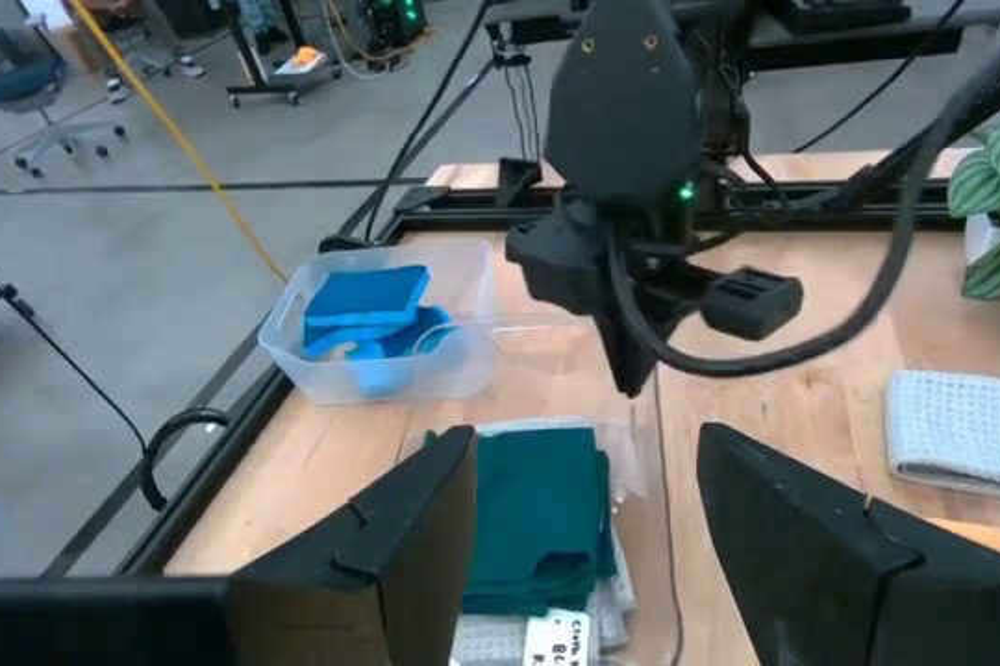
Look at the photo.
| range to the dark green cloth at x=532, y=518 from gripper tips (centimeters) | 27 |
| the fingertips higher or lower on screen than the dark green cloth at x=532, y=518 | higher |
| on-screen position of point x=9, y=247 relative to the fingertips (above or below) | above |
